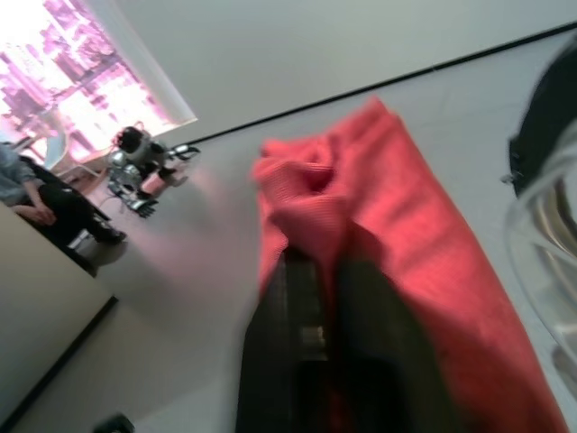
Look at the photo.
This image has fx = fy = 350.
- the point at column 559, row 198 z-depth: 320mm
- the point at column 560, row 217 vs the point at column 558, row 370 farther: The point at column 558, row 370
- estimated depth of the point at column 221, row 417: 925mm
